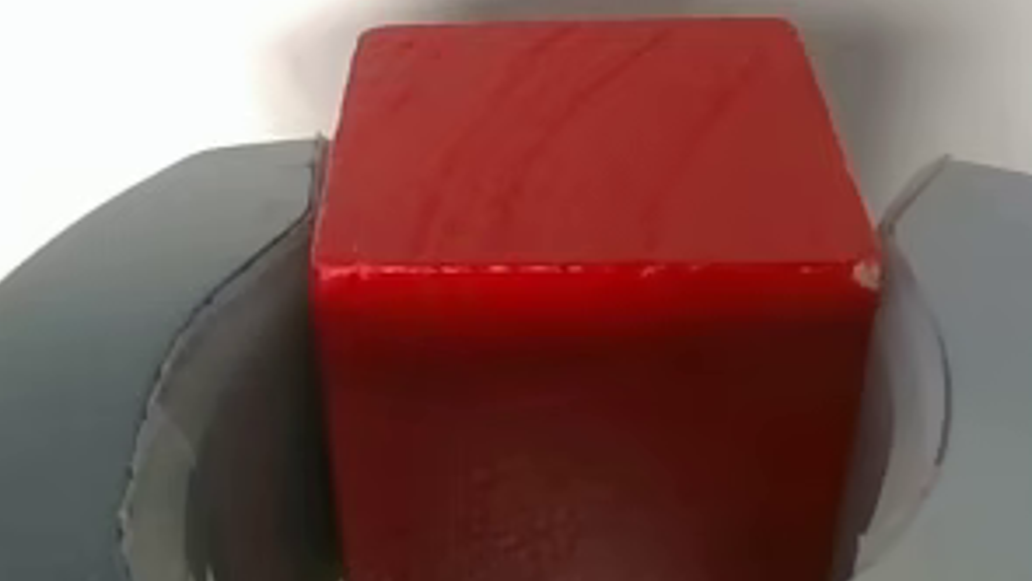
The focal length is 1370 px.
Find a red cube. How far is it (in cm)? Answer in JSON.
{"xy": [596, 313], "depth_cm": 9.5}
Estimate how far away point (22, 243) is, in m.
0.215
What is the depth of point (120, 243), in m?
0.105
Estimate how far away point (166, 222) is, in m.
0.107
